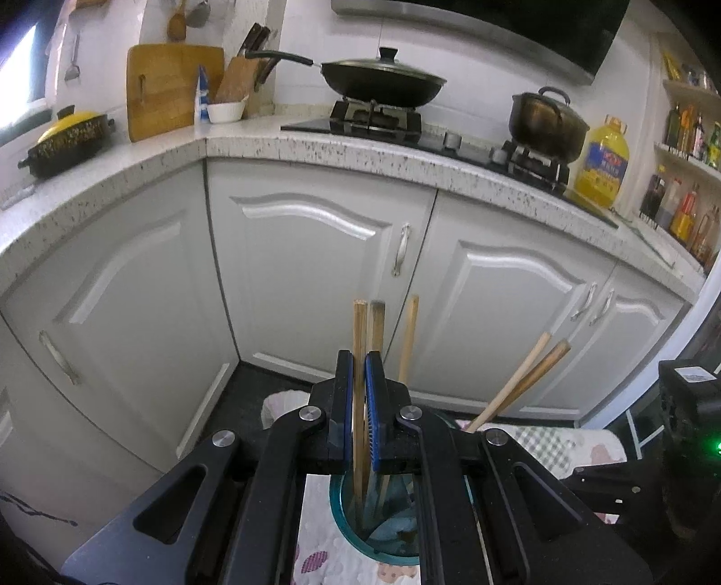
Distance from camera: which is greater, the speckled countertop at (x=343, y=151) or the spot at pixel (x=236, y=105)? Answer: spot at pixel (x=236, y=105)
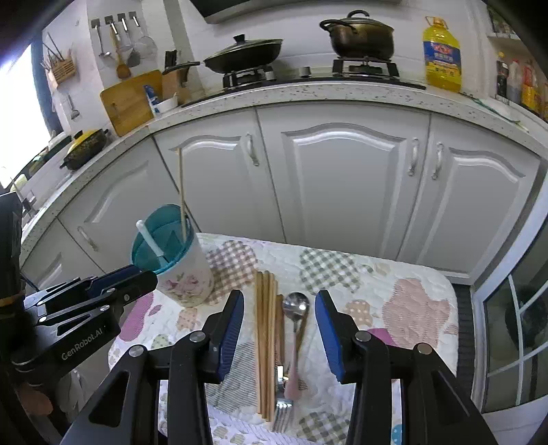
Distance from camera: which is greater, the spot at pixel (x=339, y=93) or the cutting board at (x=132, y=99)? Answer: cutting board at (x=132, y=99)
